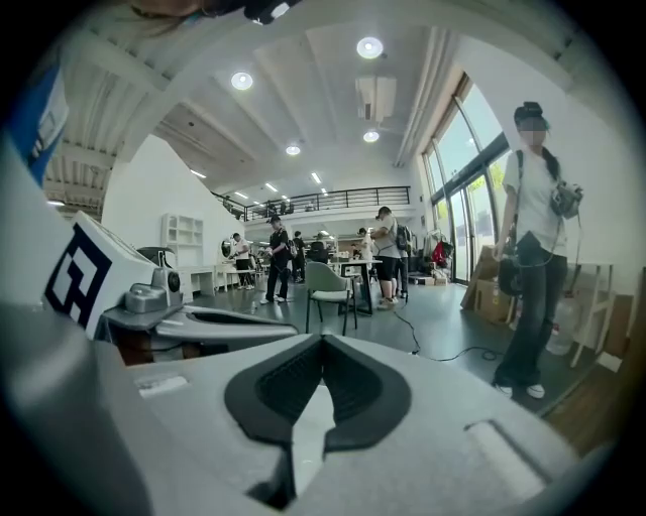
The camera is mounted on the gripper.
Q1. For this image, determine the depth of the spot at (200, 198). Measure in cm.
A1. 317.0 centimetres

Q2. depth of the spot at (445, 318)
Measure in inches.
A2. 61.1 inches

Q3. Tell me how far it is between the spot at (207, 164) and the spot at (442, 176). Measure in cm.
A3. 910.4 centimetres

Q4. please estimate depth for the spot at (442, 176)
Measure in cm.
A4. 338.8 centimetres

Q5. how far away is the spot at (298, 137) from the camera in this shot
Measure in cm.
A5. 506.8 centimetres

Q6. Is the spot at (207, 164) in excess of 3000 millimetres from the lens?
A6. yes

